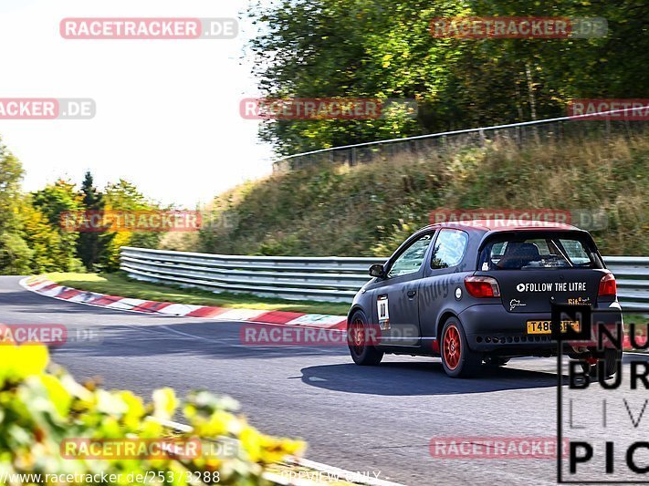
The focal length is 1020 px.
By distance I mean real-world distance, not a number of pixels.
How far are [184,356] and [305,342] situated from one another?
2.61 m

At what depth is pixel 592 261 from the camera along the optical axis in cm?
1075

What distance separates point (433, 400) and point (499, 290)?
1.58 metres

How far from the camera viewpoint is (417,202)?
2849cm

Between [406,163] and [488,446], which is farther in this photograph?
[406,163]

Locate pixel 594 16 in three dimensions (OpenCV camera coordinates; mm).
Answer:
(6941, -5816, 26101)

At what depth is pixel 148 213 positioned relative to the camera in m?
37.1

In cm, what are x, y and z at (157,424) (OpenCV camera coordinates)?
(-48, 52, 290)

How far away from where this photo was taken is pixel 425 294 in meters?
11.4

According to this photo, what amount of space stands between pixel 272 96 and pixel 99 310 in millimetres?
18612

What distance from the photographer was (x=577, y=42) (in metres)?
27.3

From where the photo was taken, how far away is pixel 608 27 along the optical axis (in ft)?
86.6

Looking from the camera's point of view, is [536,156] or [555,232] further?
[536,156]

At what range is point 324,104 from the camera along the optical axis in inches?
1476

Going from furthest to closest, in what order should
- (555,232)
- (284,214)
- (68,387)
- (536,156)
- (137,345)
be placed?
(284,214) → (536,156) → (137,345) → (555,232) → (68,387)

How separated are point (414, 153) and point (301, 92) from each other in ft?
30.6

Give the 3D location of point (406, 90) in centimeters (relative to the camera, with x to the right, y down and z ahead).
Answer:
(300, -557, 3717)

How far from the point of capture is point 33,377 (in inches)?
94.7

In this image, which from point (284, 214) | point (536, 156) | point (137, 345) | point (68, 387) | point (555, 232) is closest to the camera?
point (68, 387)

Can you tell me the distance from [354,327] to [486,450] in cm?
599

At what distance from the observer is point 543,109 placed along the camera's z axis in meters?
35.6

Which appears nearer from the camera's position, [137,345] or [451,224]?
[451,224]

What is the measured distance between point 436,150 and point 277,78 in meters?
11.9
